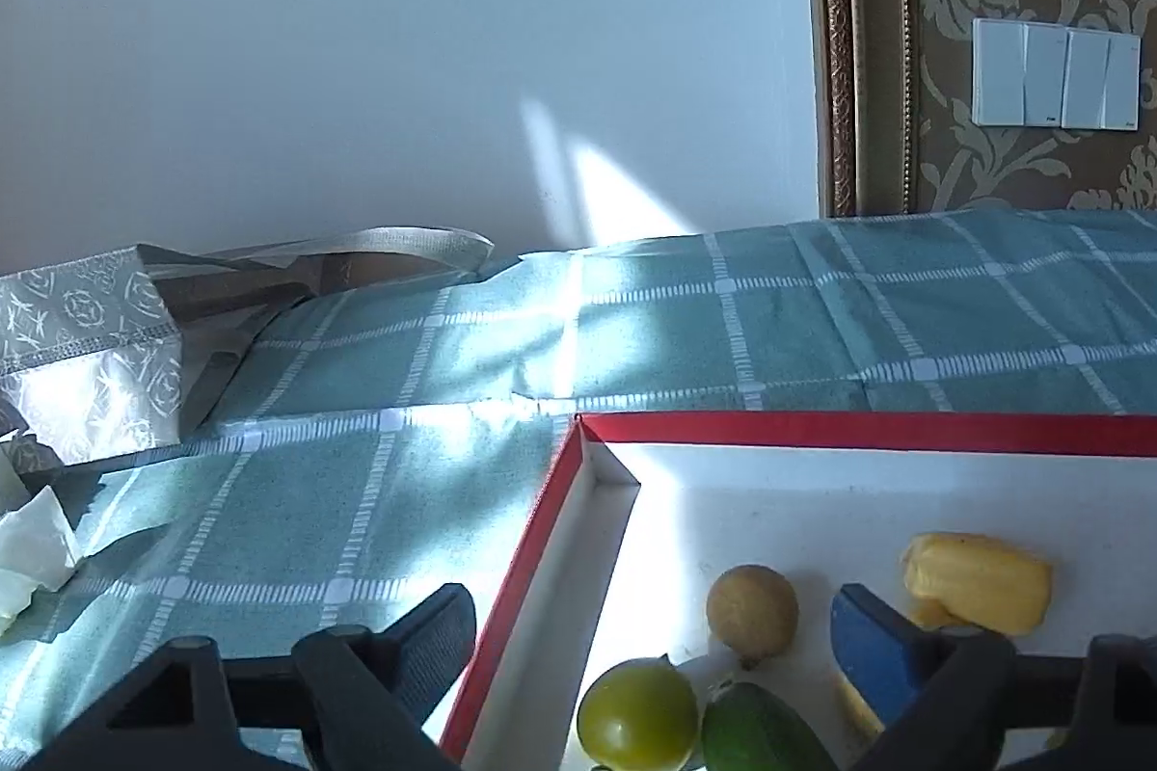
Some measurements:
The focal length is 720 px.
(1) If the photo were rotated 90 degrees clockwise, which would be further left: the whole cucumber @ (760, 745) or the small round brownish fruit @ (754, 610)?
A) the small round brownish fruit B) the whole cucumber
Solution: B)
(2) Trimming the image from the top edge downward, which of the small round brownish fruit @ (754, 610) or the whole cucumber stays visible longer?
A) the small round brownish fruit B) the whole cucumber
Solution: B)
